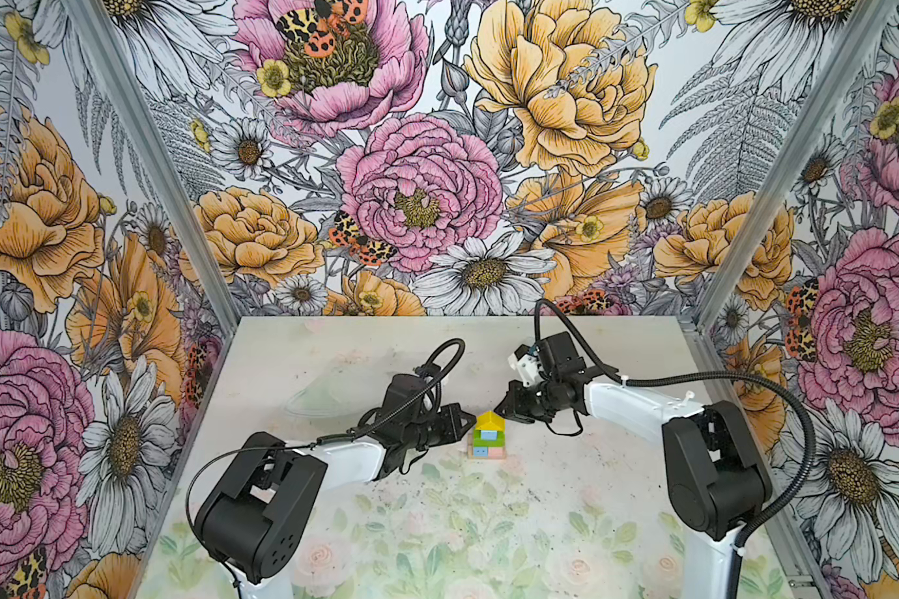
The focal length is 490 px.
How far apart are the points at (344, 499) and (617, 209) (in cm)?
80.8
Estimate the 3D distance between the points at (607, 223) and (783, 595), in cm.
76.7
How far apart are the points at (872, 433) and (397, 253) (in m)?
0.935
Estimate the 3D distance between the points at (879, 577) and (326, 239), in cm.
117.1
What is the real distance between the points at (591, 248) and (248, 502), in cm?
89.6
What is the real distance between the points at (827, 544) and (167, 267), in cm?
134.7
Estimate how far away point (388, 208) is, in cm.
103.1
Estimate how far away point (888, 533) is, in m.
0.768
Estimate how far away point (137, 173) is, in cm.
89.0
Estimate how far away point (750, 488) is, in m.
0.546
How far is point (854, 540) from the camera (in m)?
0.832
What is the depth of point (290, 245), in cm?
109.9
